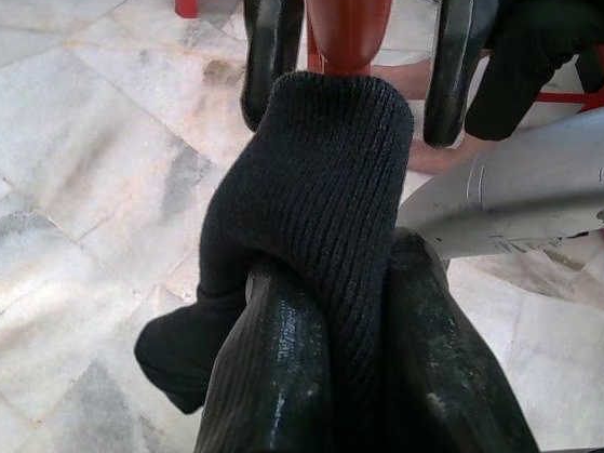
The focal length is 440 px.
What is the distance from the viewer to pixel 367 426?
0.062 metres

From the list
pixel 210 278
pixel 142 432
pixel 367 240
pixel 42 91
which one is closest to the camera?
pixel 367 240

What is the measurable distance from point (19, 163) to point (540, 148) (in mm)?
1006

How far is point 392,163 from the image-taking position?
0.250 feet

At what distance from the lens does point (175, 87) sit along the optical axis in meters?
1.061

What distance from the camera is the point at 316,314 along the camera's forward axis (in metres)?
0.064

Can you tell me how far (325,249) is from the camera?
0.067 meters

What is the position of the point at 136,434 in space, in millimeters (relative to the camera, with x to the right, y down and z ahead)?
(-285, 358, 754)

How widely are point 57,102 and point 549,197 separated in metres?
1.057

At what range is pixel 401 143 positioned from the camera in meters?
0.079

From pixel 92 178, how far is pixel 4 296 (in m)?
0.284

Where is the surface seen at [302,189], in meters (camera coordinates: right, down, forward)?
(0.000, -0.006, 0.075)

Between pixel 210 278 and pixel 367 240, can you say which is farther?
pixel 210 278

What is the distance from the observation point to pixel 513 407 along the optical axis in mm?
57

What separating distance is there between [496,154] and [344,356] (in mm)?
345

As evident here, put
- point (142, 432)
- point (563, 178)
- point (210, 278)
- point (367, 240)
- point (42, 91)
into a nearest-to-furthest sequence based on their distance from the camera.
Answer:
point (367, 240)
point (210, 278)
point (563, 178)
point (142, 432)
point (42, 91)

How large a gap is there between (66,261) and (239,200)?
911mm

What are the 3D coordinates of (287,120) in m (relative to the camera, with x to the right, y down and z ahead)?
(-0.003, -0.020, 0.085)

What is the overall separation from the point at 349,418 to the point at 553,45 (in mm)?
802

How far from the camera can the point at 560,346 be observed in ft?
3.318

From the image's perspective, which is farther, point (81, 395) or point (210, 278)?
point (81, 395)

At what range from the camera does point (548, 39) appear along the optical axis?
2.249 feet

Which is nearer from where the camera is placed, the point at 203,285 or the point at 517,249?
the point at 203,285
